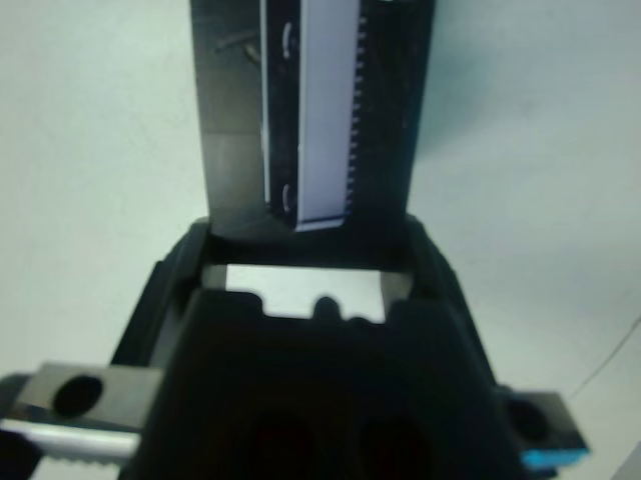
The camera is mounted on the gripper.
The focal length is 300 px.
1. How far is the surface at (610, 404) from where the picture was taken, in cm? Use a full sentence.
From the look of it, the surface at (610, 404) is 20.8 centimeters from the camera.
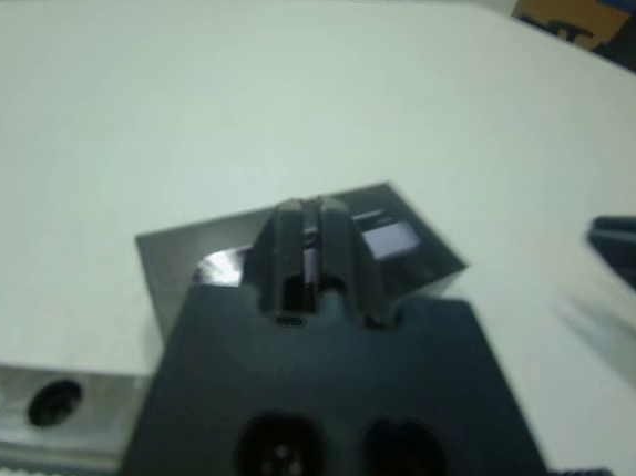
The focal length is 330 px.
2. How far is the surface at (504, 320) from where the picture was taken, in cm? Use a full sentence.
From the look of it, the surface at (504, 320) is 15.5 centimeters from the camera.
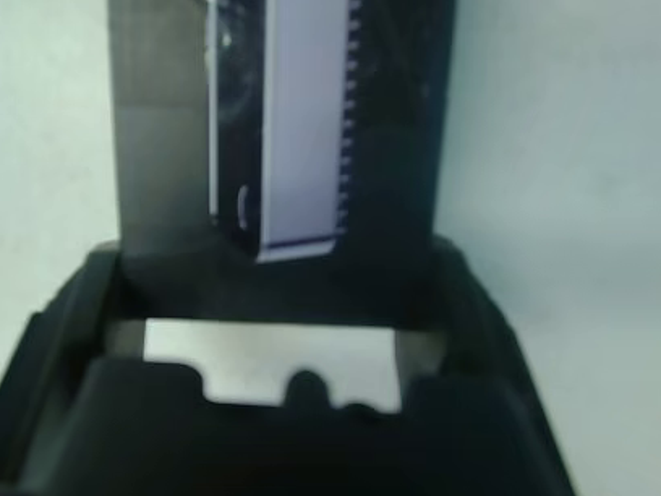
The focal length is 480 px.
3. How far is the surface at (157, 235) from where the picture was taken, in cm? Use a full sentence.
From the look of it, the surface at (157, 235) is 8.9 centimeters from the camera.
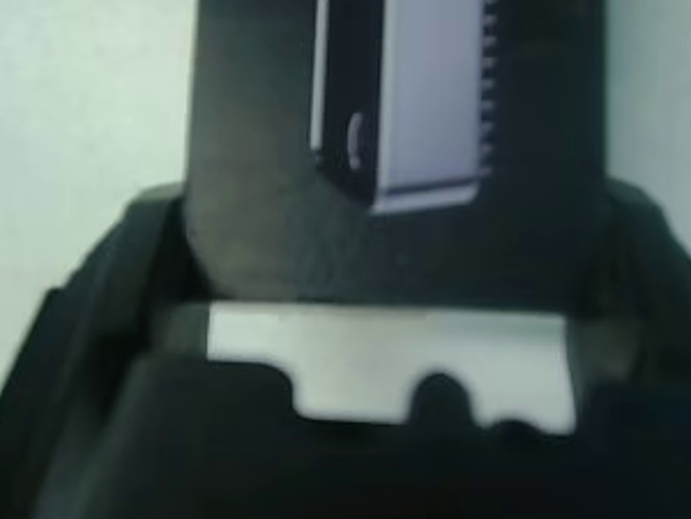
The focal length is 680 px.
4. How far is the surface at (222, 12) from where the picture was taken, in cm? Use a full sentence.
From the look of it, the surface at (222, 12) is 9.7 centimeters from the camera.
